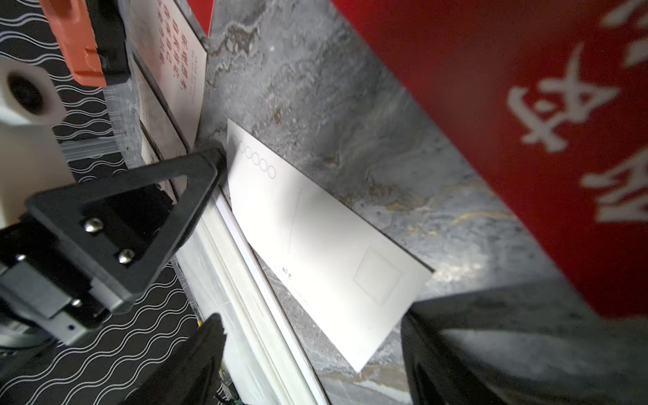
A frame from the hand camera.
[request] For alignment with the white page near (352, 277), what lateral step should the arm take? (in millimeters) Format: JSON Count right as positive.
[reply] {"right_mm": 18}
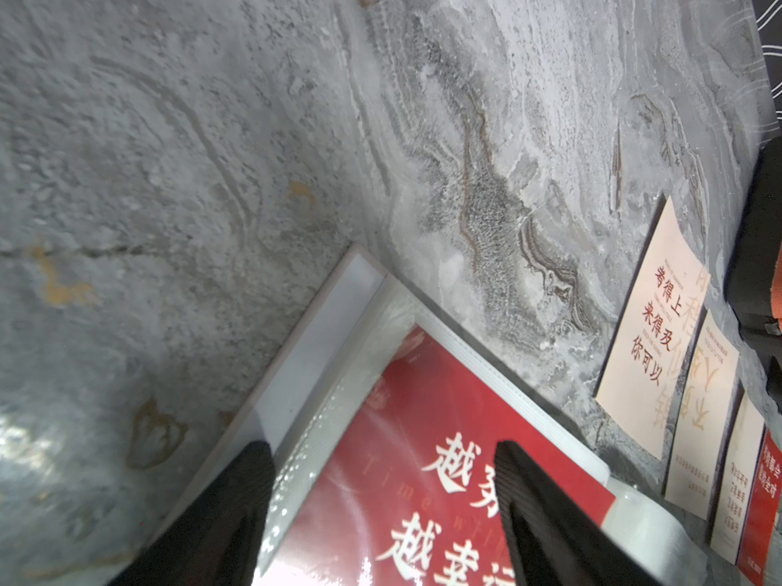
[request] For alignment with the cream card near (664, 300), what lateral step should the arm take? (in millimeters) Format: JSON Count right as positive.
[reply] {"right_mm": 199}
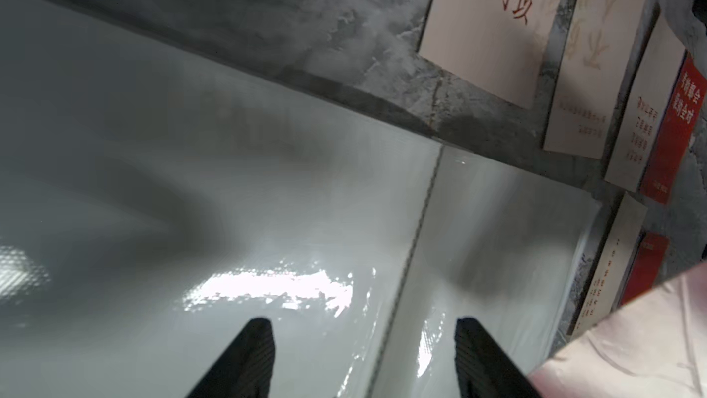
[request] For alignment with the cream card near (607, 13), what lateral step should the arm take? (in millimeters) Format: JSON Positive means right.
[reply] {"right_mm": 172}
